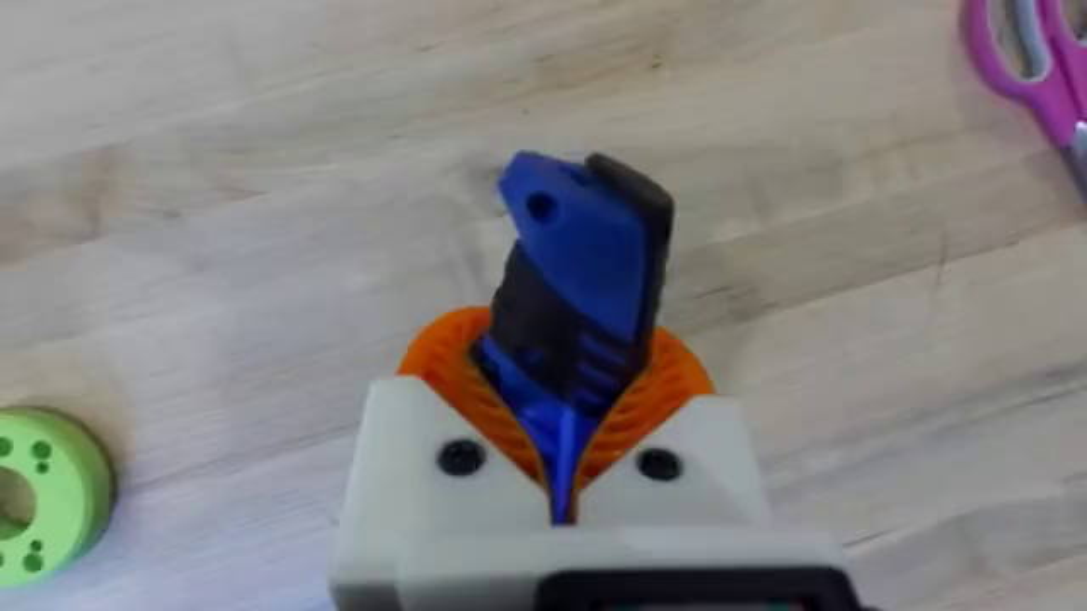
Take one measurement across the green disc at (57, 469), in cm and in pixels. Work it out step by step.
True span ≈ 7.8 cm
Edges: (57, 411), (57, 569)
Apparent span = 569 − 411 = 158 px
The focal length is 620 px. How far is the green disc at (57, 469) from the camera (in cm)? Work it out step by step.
Depth = focal length × true span ÷ apparent span = 620 × 7.8 ÷ 158 = 30.6 cm
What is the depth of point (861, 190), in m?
0.35
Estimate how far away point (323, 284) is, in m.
0.34
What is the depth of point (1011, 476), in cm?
35.8
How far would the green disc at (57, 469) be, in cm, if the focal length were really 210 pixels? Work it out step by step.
Depth = focal length × true span ÷ apparent span = 210 × 7.8 ÷ 158 = 10.4 cm
